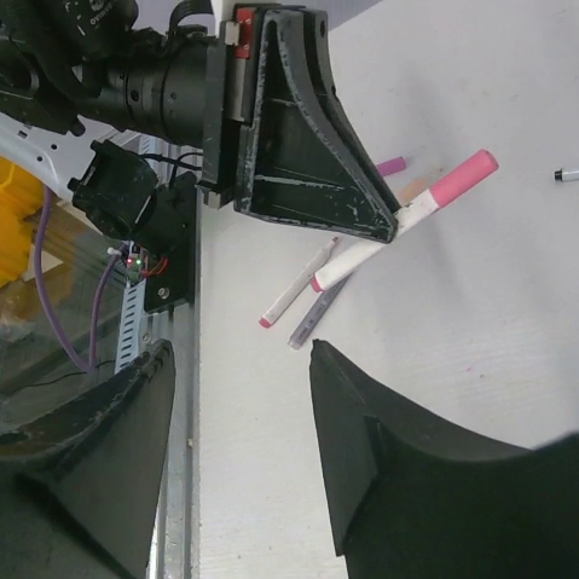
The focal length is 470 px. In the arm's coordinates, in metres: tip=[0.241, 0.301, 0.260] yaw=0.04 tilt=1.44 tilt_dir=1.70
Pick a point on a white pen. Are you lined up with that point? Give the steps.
White pen: at (287, 299)
Spot straight below the gripper: (429, 468)
Offset right in the image ≈ -0.101 m
Offset up in the image ≈ 0.163 m
Image right, in the arm's axes = (cos(yaw), sin(yaw)) = (cos(0.04), sin(0.04)) = (0.999, 0.040)
Image up, in the arm's axes = (-sin(yaw), cos(yaw)) = (-0.040, 0.999)
Move = offset right · image right + offset up · image up = -0.101 · (0.999, 0.040) + 0.163 · (-0.040, 0.999) = (-0.107, 0.159) m
New position = tip + move = (0.241, 0.301) + (-0.107, 0.159) = (0.134, 0.460) m
Distance to move = √((-0.107)² + 0.159²) = 0.192 m
Lined up (within 0.02 m)? 0.192 ≥ 0.02, so no
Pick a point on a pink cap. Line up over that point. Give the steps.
Pink cap: at (480, 166)
Spot straight below the gripper: (429, 468)
Offset right in the image ≈ 0.083 m
Offset up in the image ≈ 0.098 m
Image right, in the arm's axes = (cos(yaw), sin(yaw)) = (cos(0.04), sin(0.04)) = (0.999, 0.040)
Image up, in the arm's axes = (-sin(yaw), cos(yaw)) = (-0.040, 0.999)
Move = offset right · image right + offset up · image up = 0.083 · (0.999, 0.040) + 0.098 · (-0.040, 0.999) = (0.079, 0.101) m
New position = tip + move = (0.241, 0.301) + (0.079, 0.101) = (0.320, 0.402) m
Distance to move = √(0.079² + 0.101²) = 0.128 m
Lined up before moving (within 0.02 m)? 0.128 ≥ 0.02, so no
